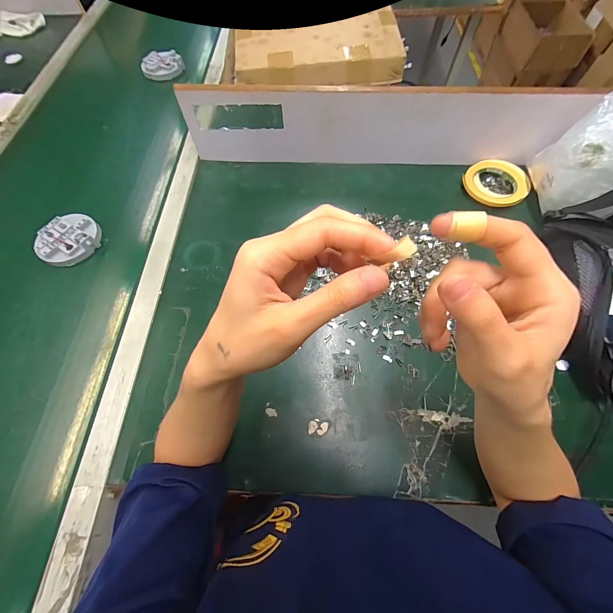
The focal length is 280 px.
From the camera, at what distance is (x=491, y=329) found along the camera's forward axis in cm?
13.1

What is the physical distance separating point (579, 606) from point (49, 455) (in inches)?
27.81

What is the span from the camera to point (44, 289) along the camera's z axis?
0.476m

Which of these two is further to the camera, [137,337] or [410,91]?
[410,91]

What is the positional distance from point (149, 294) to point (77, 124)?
1.706 ft

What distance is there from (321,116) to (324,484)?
1.891 ft

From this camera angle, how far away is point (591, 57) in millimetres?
1427

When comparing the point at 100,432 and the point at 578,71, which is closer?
the point at 100,432

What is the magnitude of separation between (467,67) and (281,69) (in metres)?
1.921

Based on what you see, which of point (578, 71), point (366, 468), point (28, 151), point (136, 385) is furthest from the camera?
point (578, 71)

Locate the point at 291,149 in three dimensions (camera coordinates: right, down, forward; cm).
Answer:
(-2.9, -30.5, 54.2)

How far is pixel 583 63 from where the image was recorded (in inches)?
58.00

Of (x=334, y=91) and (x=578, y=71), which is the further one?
(x=578, y=71)

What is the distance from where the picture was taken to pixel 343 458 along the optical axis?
1.145 ft

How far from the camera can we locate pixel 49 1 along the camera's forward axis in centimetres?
93.9

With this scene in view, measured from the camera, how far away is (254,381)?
38.4 centimetres

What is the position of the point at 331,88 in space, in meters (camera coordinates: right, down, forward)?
(0.042, -0.365, 0.468)

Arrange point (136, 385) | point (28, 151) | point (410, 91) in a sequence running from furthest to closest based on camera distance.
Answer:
1. point (28, 151)
2. point (410, 91)
3. point (136, 385)

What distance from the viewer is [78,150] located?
603 mm

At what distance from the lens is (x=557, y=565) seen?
0.697 feet

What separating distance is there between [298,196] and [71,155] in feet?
1.650

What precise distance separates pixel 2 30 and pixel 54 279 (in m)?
1.000

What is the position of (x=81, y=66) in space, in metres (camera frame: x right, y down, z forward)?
(-0.624, -0.666, 0.774)
